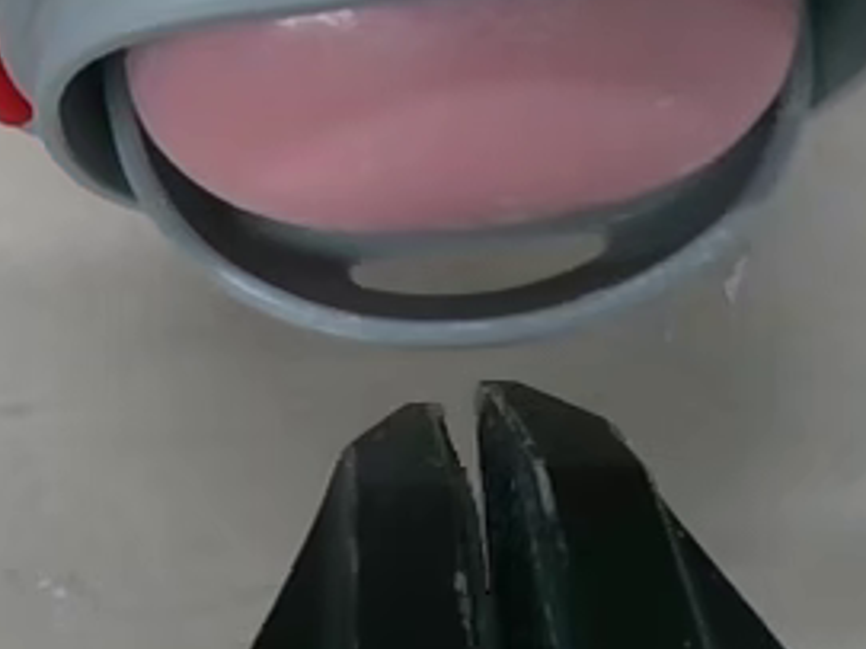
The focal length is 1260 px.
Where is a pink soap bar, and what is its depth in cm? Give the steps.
Pixel: (532, 103)
Edges: (161, 149), (789, 70)
Apparent size = sqrt((789 - 161)**2 + (149 - 70)**2) = 633 px
Physical size ~ 4.6 cm
Distance = focal length * physical size / apparent size = 1260 * 4.6 / 633 = 9.2 cm
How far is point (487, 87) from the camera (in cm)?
8.6
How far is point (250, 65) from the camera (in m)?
0.087
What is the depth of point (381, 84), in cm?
8.7
